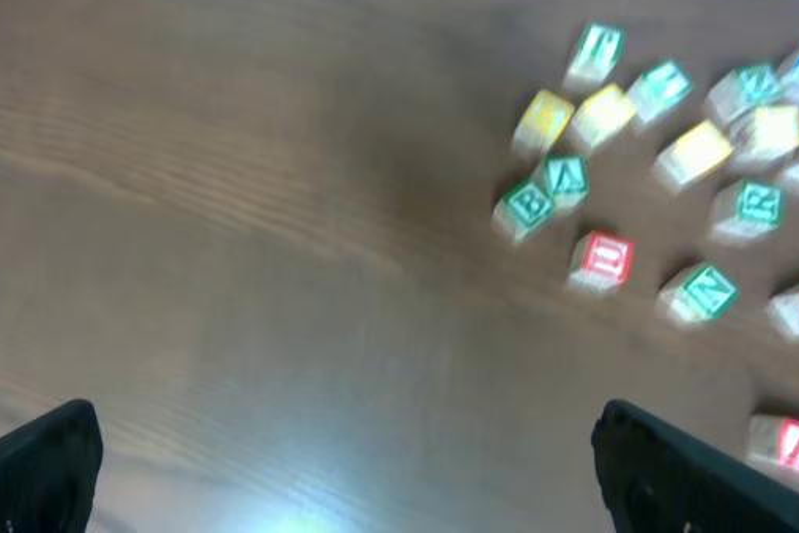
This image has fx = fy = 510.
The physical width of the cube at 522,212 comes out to 4 centimetres.
